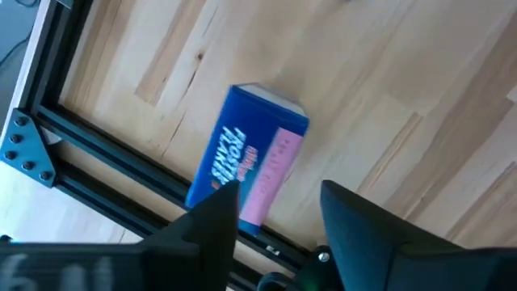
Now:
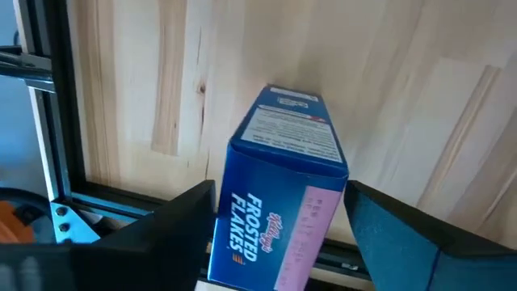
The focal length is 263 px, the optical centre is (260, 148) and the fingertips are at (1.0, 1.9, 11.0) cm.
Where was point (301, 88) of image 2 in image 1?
[280, 94]
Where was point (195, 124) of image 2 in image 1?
[183, 83]
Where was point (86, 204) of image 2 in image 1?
[50, 122]
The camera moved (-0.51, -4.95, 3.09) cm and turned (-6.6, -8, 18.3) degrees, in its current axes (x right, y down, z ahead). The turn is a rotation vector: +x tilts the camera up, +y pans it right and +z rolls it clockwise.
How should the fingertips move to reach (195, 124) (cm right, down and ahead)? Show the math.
Same point in image 1: (183, 83)
Lens distortion: small
With the camera's turn undone = (183, 83) rotated by (6.6, 8, -18.3) degrees = (198, 75)
Disparity in y = 75 - 124 = -49 px
Pixels from centre = 75 - 148 = -73 px
Depth = (focal length × move down - pixels from centre × move ahead) / disparity = (263 × (-4.95) - (-73) × 3.09) / (-49) = (-1301.85 - (-225.57)) / (-49) = -1076.28 / (-49) = 22.0 cm
Right of the camera = (x - centre x) × depth / focal length = (195 - 260) × 22.0 / 263 = -5.4 cm
Down from the camera = (y - centre y) × depth / focal length = (124 - 148) × 22.0 / 263 = -2.0 cm
Offset = (right, down, depth) - fingertips = (-5.4, -2.0, 22.0) - (1.0, 1.9, 11.0) = (-6.4, -3.9, 11.0) cm
Would closing now pinch that exact spot? no
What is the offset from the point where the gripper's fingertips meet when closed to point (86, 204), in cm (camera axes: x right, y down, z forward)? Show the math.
Same point in image 1: (50, 122)
Lens distortion: small
With the camera's turn undone = (50, 122) rotated by (6.6, 8, -18.3) degrees = (101, 152)
Disparity in y = 152 - 204 = -52 px
Pixels from centre = 152 - 148 = 4 px
Depth = (focal length × move down - pixels from centre × move ahead) / disparity = (263 × (-4.95) - 4 × 3.09) / (-52) = (-1301.85 - 12.36) / (-52) = -1314.21 / (-52) = 25.3 cm
Right of the camera ≈ -17.1 cm
Down from the camera ≈ 5.4 cm
Offset = (right, down, depth) - fingertips = (-17.1, 5.4, 25.3) - (1.0, 1.9, 11.0) = (-18.1, 3.5, 14.3) cm
Would closing now pinch that exact spot? no
